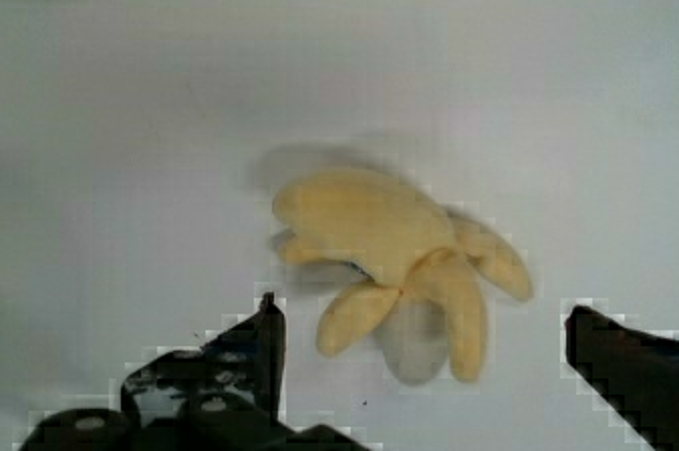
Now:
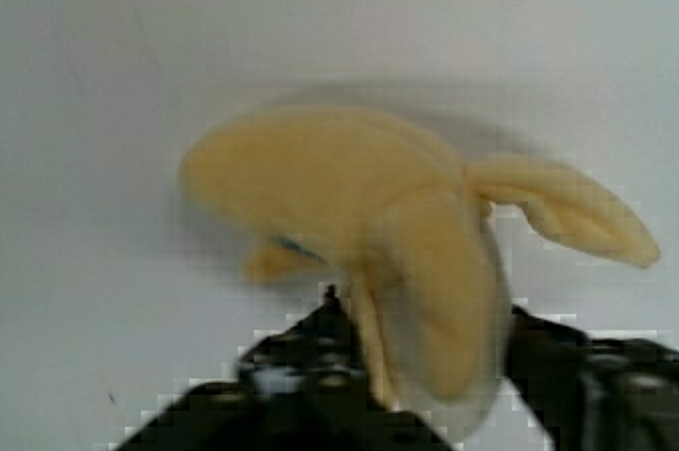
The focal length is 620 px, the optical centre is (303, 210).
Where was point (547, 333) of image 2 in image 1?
on the gripper
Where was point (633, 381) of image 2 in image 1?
on the gripper
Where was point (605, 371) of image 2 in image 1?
on the gripper
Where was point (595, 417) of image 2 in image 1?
on the gripper
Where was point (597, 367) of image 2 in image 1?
on the gripper
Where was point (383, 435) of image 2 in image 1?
on the gripper
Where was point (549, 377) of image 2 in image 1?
on the gripper
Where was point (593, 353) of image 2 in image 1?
on the gripper
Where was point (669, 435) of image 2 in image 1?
on the gripper
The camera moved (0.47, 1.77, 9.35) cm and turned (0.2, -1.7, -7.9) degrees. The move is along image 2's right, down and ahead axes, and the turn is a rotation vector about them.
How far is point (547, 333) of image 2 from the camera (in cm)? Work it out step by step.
Same point in image 1: it moves with the camera, so can't triangulate
Depth ≈ 14.5 cm
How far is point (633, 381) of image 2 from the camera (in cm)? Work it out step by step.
Same point in image 1: it moves with the camera, so can't triangulate
Depth ≈ 11.4 cm
